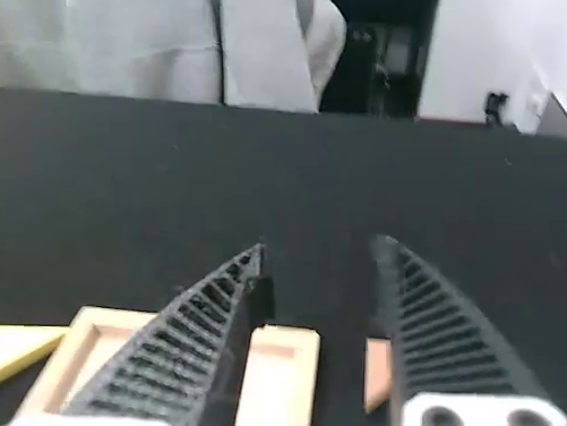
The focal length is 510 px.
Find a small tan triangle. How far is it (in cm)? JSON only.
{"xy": [376, 373], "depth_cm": 23.8}
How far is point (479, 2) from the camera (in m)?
1.157
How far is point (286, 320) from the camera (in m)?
0.266
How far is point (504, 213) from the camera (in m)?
0.339
